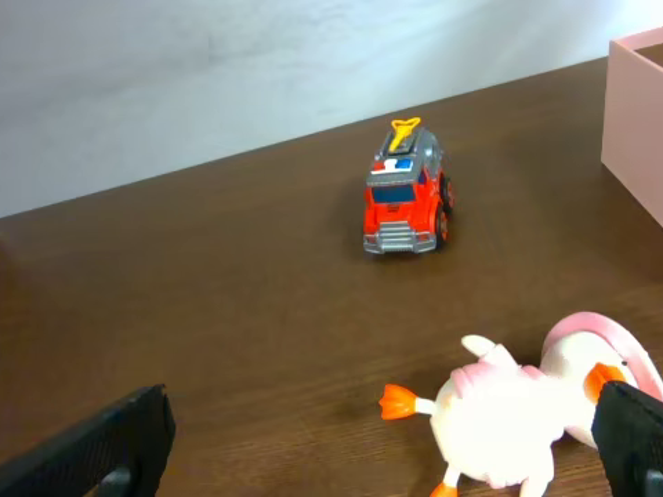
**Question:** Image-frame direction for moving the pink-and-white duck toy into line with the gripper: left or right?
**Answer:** left

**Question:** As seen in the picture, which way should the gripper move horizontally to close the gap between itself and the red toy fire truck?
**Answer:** right

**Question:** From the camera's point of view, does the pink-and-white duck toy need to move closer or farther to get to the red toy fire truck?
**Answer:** farther

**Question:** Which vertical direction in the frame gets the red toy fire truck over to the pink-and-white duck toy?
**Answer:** down

